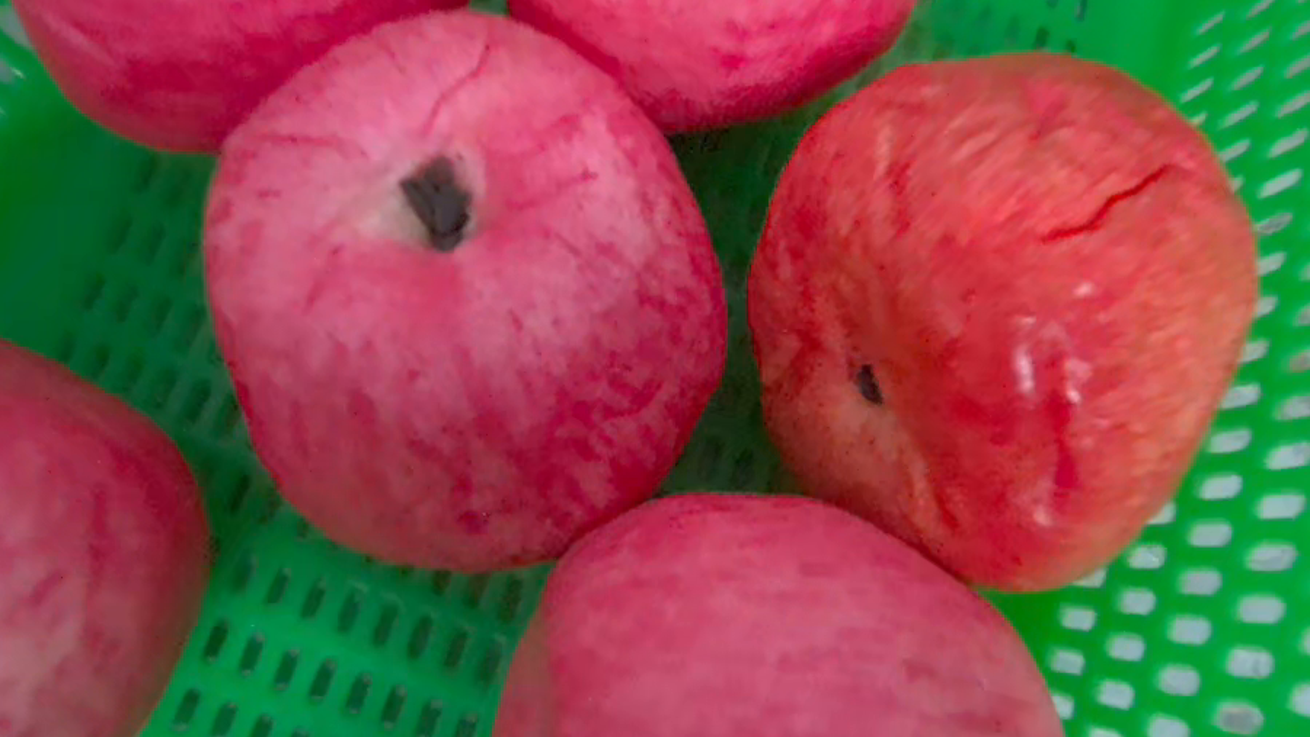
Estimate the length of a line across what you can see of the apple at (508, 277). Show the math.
Real span ≈ 6.7 cm
Edges: (230, 375), (700, 210)
Apparent span = √((700 − 230)² + (375 − 210)²) = 498 px
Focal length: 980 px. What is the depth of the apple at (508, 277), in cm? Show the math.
Distance from the camera = focal length × real span ÷ apparent span = 980 × 6.7 ÷ 498 = 13.2 cm
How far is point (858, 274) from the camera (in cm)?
13.4
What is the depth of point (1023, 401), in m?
0.121
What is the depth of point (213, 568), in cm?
18.0
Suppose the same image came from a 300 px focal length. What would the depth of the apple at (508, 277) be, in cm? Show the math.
Distance from the camera = focal length × real span ÷ apparent span = 300 × 6.7 ÷ 498 = 4.0 cm
